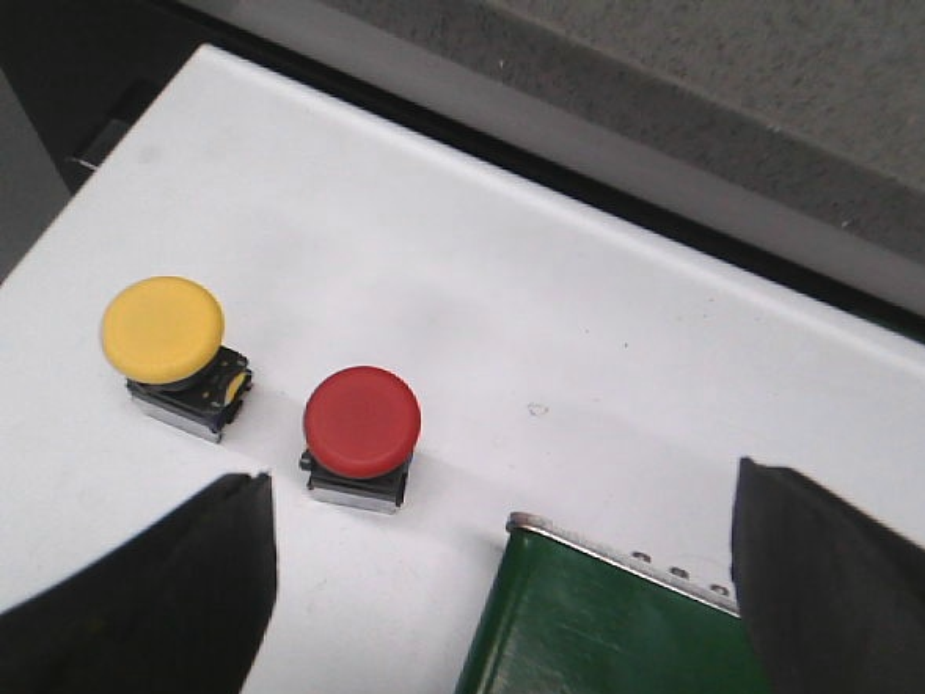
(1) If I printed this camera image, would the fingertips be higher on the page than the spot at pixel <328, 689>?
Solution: yes
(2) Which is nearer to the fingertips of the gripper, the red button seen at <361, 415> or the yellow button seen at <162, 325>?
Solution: red button
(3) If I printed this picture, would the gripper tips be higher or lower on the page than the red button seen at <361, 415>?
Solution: lower
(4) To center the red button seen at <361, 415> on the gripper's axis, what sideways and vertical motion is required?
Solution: left: 4.4 cm, down: 3.9 cm
